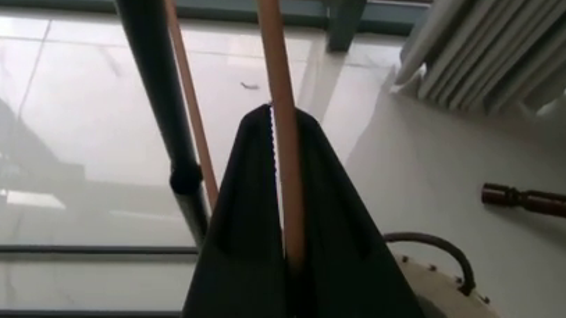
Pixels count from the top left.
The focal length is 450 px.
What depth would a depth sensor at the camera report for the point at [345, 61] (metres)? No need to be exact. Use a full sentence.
The point at [345, 61] has a depth from the camera of 1.3 m.
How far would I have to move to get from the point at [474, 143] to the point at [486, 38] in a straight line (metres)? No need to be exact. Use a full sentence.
The estimated distance from the point at [486, 38] to the point at [474, 143] is 0.3 m.
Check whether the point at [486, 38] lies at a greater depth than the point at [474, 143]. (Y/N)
N.
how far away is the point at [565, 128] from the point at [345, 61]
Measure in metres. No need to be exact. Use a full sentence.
The point at [345, 61] and the point at [565, 128] are 0.6 m apart.
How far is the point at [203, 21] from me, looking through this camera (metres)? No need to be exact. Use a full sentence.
The point at [203, 21] lies at roughly 1.3 m from the camera.
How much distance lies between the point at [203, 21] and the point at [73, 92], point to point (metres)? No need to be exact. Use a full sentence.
The point at [203, 21] and the point at [73, 92] are 0.4 m apart.
